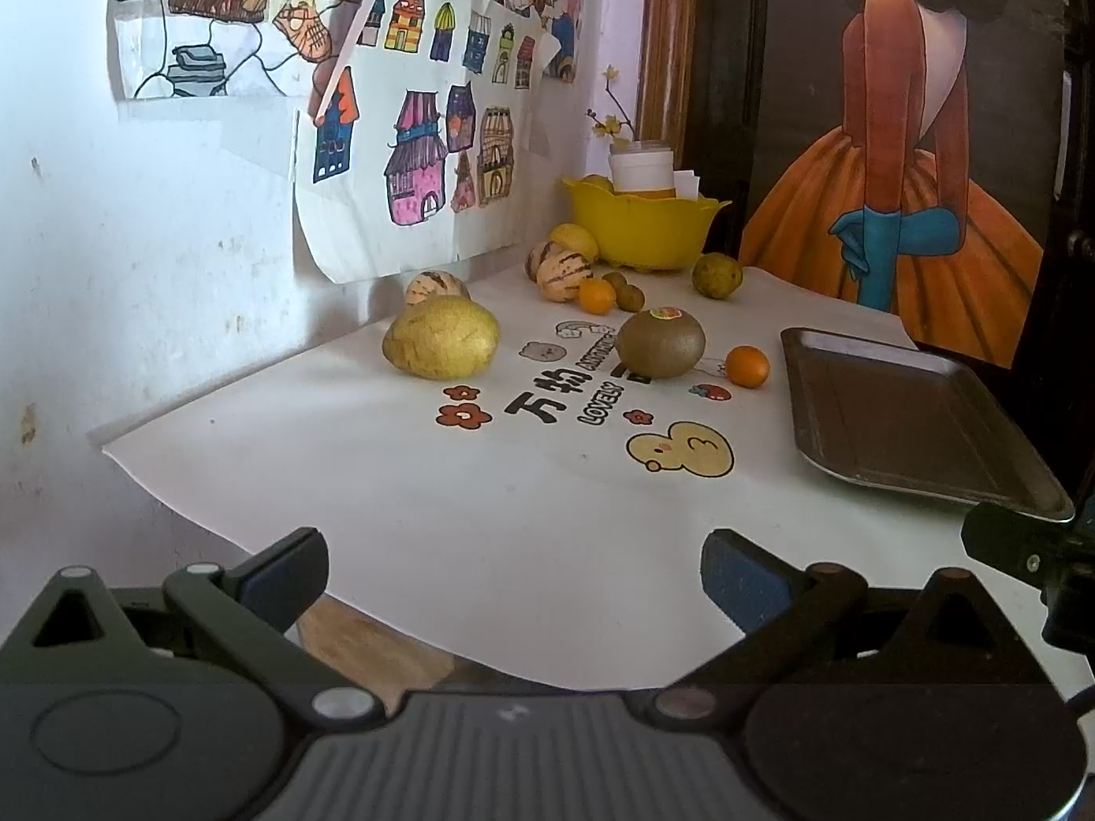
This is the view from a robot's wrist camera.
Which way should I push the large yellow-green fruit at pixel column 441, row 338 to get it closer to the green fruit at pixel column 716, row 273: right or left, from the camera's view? Right
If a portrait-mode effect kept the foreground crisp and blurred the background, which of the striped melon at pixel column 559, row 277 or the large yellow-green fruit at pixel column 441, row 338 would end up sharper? The large yellow-green fruit
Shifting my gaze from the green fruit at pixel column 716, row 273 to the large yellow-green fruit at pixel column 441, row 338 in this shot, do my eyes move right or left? Left
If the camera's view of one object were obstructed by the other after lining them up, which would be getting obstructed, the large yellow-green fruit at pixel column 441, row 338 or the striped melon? The striped melon
